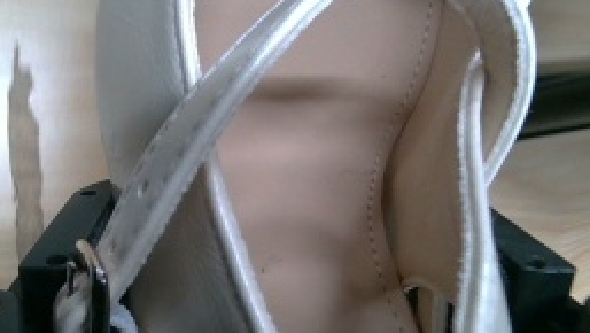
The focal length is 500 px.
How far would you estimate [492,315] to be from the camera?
2.99 inches

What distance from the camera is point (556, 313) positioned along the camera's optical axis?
0.259ft

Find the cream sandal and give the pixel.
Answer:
(283, 279)

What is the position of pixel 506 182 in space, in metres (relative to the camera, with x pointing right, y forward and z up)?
(0.100, 0.258, -0.009)

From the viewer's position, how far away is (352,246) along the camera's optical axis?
0.108m

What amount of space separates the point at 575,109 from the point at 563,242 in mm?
69

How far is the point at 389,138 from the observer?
4.39 inches

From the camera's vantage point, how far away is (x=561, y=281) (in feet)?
0.257

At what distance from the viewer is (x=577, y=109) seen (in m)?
0.284

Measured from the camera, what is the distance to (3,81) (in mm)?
149

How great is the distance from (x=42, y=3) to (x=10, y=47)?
0.018 metres

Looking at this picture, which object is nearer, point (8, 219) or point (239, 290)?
point (239, 290)

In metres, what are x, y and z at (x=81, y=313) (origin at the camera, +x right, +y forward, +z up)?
(-0.030, 0.064, -0.020)

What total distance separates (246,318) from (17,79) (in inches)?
5.16

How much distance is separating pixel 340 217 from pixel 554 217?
0.204m

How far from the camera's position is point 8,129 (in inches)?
5.82

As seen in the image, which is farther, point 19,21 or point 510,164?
point 510,164

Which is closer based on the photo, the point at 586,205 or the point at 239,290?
the point at 239,290
